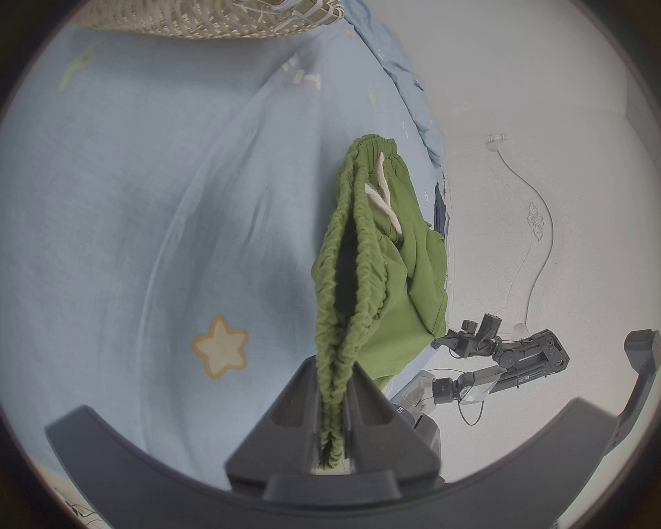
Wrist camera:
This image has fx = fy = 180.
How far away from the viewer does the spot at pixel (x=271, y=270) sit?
11.9 cm, roughly.

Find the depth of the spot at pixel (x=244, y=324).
Looks like 10.2 cm.

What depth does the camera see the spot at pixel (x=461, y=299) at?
About 82.4 cm.

